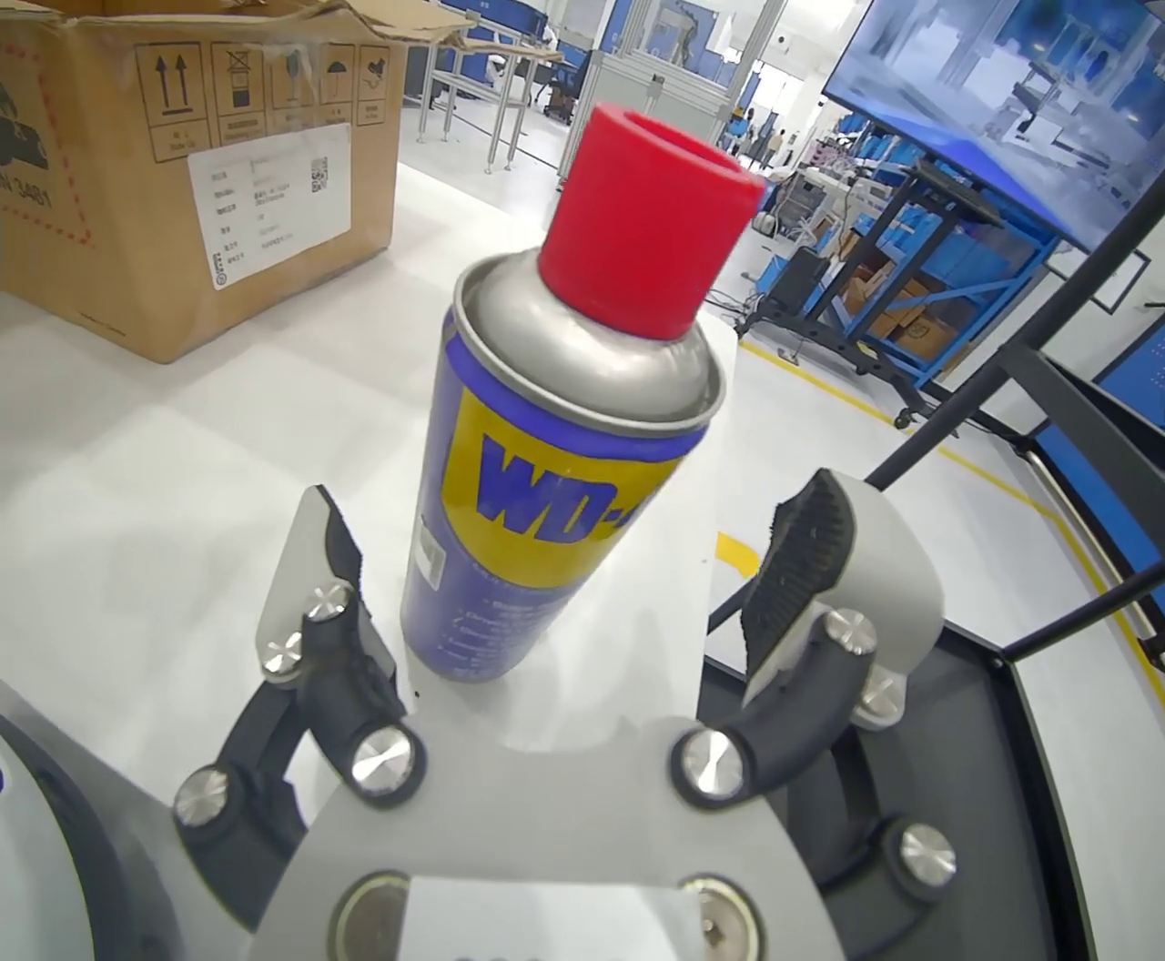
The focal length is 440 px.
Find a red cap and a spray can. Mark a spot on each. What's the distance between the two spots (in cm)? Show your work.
Red cap: at (653, 208), depth ≈ 6.6 cm
Spray can: at (580, 381), depth ≈ 7.6 cm
Gap across the image ≈ 2.7 cm
Depth gap = 7.6 - 6.6 = 1.0 cm
Straight-line distance = sqrt(gap across the image^2 + depth gap^2) = sqrt(2.7^2 + 1.0^2) = 2.9 cm
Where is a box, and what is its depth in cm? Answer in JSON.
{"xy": [187, 171], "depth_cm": 19.7}
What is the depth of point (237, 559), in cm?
18.5
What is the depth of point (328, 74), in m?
0.245
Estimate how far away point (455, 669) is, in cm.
16.9
